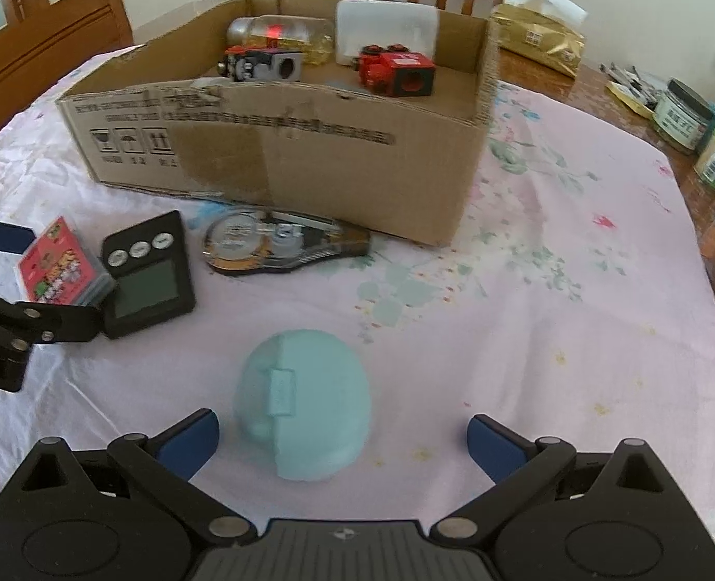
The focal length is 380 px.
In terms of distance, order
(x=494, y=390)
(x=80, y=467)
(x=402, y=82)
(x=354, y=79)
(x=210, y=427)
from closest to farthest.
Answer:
(x=80, y=467)
(x=210, y=427)
(x=494, y=390)
(x=402, y=82)
(x=354, y=79)

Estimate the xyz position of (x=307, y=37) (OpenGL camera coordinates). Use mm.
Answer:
(-40, 222, -284)

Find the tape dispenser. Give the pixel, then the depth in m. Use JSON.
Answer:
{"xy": [279, 243], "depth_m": 0.184}

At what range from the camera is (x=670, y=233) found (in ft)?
0.763

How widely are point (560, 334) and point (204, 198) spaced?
0.210m

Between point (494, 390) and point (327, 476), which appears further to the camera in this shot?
point (494, 390)

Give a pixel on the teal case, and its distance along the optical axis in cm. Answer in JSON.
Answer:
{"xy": [303, 403], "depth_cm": 12.9}

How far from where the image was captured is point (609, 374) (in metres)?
0.163

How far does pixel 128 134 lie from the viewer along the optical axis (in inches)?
7.09

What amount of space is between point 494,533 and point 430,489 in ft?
0.289

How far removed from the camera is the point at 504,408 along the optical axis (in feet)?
0.502

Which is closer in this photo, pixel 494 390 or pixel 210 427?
pixel 210 427

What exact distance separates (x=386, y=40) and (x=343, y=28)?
3.7 centimetres

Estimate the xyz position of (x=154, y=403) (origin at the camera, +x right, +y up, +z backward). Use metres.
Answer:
(-0.088, -0.047, -0.146)

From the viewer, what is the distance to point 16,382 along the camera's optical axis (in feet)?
0.335

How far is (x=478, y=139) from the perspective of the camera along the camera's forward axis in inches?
5.42

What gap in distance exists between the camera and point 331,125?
0.497 feet

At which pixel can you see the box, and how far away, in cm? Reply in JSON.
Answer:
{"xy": [331, 167], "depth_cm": 17.0}

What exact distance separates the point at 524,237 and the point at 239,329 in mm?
164

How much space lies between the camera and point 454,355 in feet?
0.547
